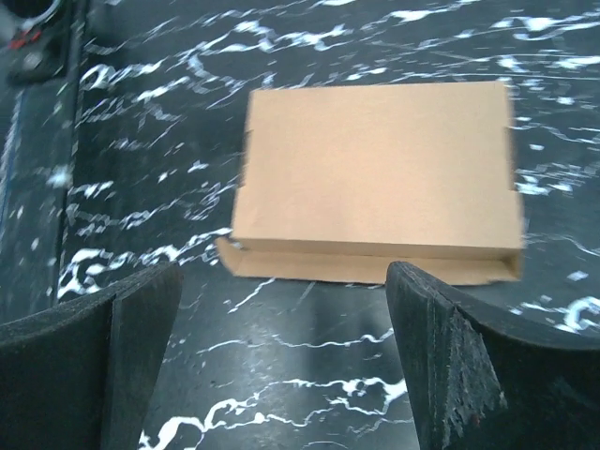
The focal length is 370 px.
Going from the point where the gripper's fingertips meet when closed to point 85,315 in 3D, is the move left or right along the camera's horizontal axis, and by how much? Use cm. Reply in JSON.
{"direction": "left", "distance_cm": 4.5}

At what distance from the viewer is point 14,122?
15.32 inches

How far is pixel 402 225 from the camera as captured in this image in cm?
25.5

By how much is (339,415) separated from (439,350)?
0.602 ft

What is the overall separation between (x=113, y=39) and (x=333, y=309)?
0.375 m

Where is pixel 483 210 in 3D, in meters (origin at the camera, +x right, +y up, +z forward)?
(0.124, 0.012, 0.249)

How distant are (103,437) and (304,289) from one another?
201mm

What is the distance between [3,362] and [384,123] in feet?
0.881

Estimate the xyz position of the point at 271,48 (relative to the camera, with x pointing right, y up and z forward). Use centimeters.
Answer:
(-2.9, 17.7, 36.1)

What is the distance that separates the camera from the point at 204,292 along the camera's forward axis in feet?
0.978

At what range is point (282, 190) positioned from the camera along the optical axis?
278 mm

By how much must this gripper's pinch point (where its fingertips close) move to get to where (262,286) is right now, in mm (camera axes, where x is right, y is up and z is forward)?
(-22, -29, 142)

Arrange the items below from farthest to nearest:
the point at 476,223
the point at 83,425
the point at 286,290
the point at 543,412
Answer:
the point at 286,290 > the point at 476,223 > the point at 83,425 > the point at 543,412

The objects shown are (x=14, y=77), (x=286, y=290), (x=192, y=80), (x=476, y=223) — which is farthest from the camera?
(x=14, y=77)

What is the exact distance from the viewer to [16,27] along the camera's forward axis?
0.419m

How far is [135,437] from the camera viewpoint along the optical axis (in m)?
0.109

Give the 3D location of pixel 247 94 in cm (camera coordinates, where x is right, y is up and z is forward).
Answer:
(-5.0, 12.7, 34.9)

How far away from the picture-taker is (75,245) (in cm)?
33.1

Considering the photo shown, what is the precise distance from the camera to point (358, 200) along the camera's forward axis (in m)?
0.266

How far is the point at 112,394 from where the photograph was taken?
3.78 inches

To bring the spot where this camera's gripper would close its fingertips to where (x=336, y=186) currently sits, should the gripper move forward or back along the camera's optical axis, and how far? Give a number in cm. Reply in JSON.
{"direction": "forward", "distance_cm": 12.2}

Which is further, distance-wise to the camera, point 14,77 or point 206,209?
point 14,77

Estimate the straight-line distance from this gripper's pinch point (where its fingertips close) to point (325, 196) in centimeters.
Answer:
13.0

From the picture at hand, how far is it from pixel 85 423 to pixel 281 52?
350 millimetres

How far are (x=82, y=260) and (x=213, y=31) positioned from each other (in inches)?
10.27

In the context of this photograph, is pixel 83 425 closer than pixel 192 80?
Yes

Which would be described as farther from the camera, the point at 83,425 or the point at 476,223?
the point at 476,223
